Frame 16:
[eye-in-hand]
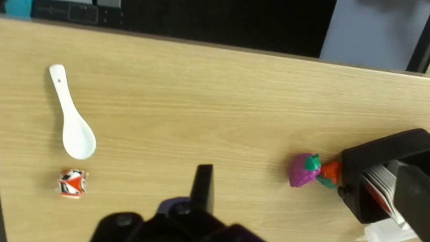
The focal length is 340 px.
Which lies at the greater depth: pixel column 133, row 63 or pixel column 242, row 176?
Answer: Pixel column 242, row 176, it's more distant.
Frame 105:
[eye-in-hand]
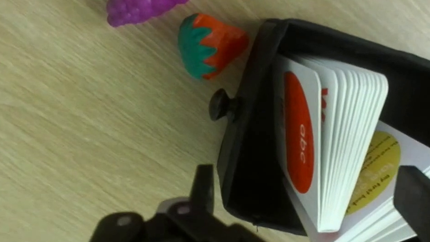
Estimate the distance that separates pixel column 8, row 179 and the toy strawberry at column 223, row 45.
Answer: About 21.8 cm apart.
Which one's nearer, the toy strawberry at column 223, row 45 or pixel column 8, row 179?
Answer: The toy strawberry at column 223, row 45.
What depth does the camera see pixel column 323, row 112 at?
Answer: The camera is 17.8 cm from pixel column 323, row 112.
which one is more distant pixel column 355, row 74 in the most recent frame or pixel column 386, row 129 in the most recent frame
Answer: Pixel column 386, row 129 in the most recent frame is deeper.
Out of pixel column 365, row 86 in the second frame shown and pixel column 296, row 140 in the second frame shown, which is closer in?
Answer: Pixel column 365, row 86 in the second frame shown is in front.
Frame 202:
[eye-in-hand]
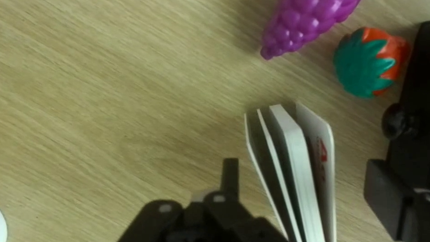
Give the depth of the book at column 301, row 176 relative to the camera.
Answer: It's 15.1 cm away.
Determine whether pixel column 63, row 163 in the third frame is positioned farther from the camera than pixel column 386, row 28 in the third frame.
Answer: Yes.
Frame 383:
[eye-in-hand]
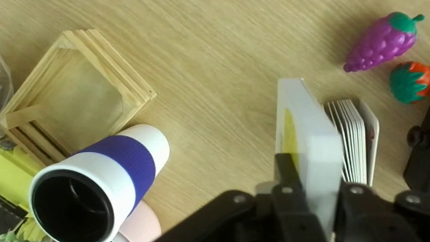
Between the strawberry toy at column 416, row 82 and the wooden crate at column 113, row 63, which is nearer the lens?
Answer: the strawberry toy
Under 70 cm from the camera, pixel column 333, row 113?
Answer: Yes.
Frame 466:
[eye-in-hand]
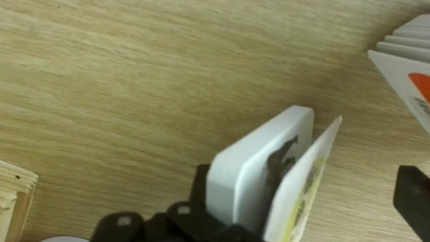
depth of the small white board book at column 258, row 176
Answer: Roughly 13.1 cm from the viewpoint.
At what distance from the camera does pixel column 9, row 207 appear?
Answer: Around 18.6 cm.
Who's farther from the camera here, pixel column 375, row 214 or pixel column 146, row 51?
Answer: Pixel column 375, row 214.
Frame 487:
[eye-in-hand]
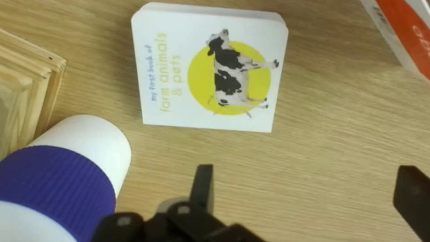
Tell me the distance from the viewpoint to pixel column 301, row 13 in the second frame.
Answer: I'd say 25.9 cm.
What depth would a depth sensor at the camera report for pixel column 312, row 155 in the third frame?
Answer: I'd say 16.5 cm.
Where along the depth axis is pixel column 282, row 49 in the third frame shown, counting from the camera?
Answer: It's 21.4 cm away.
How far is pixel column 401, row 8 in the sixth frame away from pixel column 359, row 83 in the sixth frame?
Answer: About 9.8 cm apart.
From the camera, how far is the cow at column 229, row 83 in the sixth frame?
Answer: Around 23.8 cm.
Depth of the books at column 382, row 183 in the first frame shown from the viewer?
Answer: Approximately 54.2 cm.
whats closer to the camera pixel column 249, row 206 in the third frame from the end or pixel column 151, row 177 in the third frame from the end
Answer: Pixel column 249, row 206 in the third frame from the end is the nearer one.
